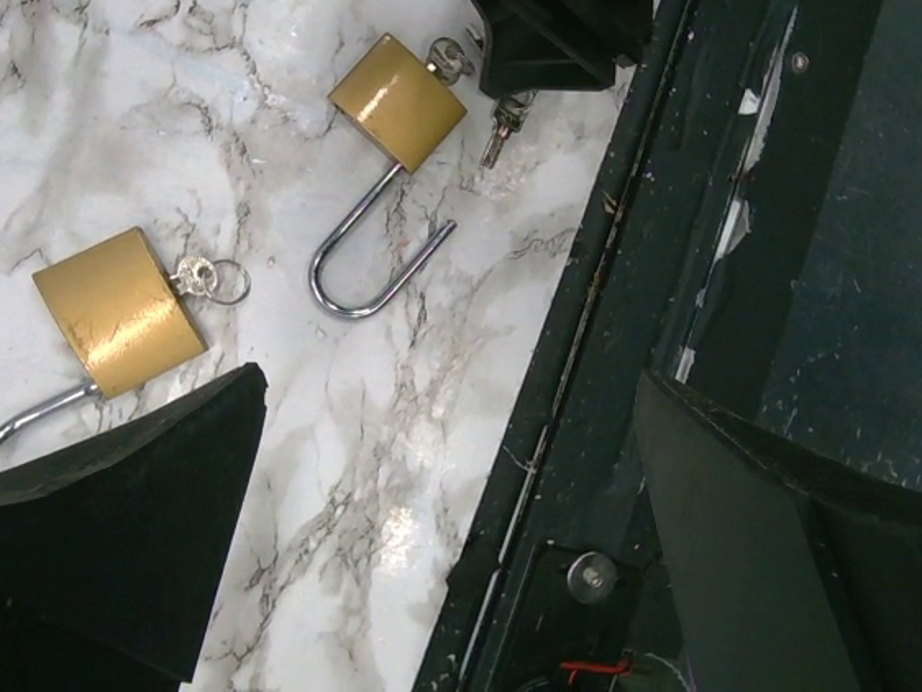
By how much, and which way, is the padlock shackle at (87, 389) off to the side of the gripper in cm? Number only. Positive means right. -18.0
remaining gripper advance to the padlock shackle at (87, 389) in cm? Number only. 8.4
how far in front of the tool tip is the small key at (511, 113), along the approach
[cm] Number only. 22.5
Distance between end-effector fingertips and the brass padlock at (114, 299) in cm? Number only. 21.6
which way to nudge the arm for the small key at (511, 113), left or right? right
